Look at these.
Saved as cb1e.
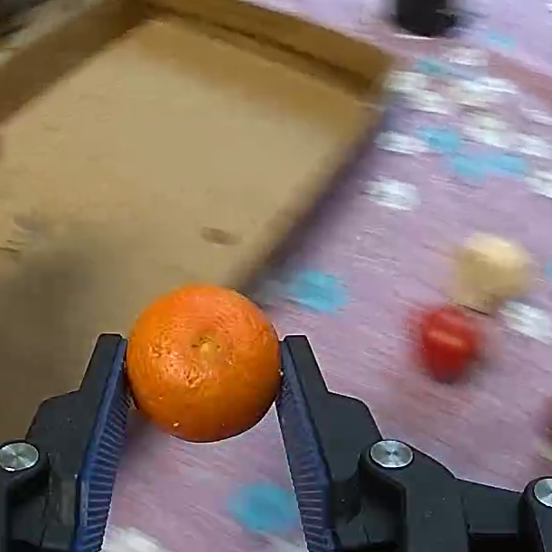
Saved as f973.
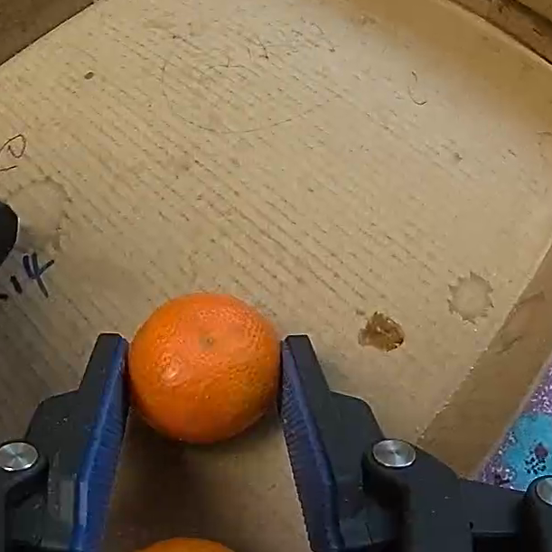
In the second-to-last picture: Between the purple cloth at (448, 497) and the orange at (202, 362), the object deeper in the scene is the orange.
